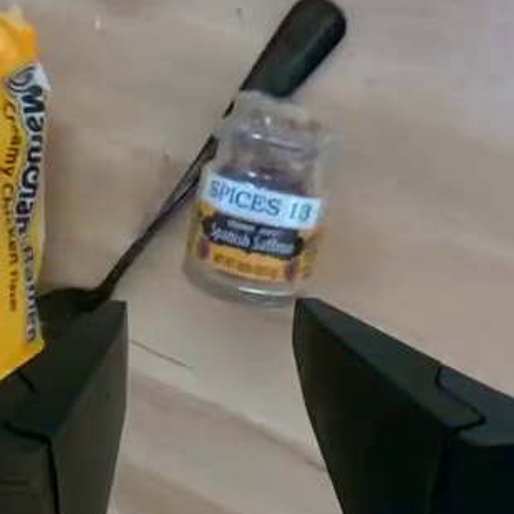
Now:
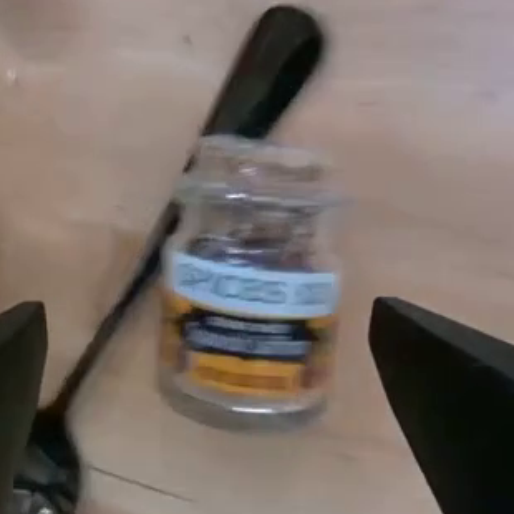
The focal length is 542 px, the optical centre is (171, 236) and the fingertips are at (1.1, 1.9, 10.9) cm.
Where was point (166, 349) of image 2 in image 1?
[193, 240]
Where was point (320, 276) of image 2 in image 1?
[310, 199]
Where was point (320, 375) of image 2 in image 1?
[302, 271]
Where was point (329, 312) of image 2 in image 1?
[312, 226]
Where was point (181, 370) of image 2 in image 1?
[202, 257]
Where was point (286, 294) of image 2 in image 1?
[283, 209]
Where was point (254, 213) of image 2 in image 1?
[269, 150]
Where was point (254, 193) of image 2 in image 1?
[271, 136]
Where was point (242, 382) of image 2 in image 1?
[244, 269]
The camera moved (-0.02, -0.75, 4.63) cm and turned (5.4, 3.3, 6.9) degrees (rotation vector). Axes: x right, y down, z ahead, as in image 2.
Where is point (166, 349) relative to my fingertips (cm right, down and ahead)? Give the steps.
In image 1: (193, 240)
Lens distortion: small
Without the rotation = (193, 240) rotated by (-5.4, -3.3, -6.9) degrees = (165, 290)
Parallax in y = 290 - 349 = -59 px
Pixels from centre = 290 - 236 = 54 px
Depth = (focal length * move down - pixels from centre * move ahead) / parallax = (542 * (-0.75) - 54 * 4.63) / (-59) = (-406.5 - 250.02) / (-59) = -656.52 / (-59) = 11.1 cm
Right of the camera = (x - centre x) * depth / focal length = (166 - 171) * 11.1 / 542 = -0.1 cm
Down from the camera = (y - centre y) * depth / focal length = (349 - 236) * 11.1 / 542 = 2.3 cm
Offset = (right, down, depth) - fingertips = (-0.1, 2.3, 11.1) - (1.1, 1.9, 10.9) = (-1.2, 0.4, 0.2) cm
Between the fingers? yes
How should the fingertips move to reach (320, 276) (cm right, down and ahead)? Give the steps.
In image 1: (310, 199)
Lens distortion: small
Without the rotation = (310, 199) rotated by (-5.4, -3.3, -6.9) degrees = (275, 236)
Parallax in x = 275 - 320 = -45 px
Pixels from centre = 275 - 171 = 104 px
Depth = (focal length * move right - pixels from centre * move ahead) / parallax = (542 * (-0.02) - 104 * 4.63) / (-45) = (-10.84 - 481.52) / (-45) = -492.36 / (-45) = 10.9 cm
Right of the camera = (x - centre x) * depth / focal length = (320 - 171) * 10.9 / 542 = 3.0 cm
Down from the camera = (y - centre y) * depth / focal length = (276 - 236) * 10.9 / 542 = 0.8 cm
Offset = (right, down, depth) - fingertips = (3.0, 0.8, 10.9) - (1.1, 1.9, 10.9) = (1.9, -1.1, 0.0) cm
Between the fingers? yes
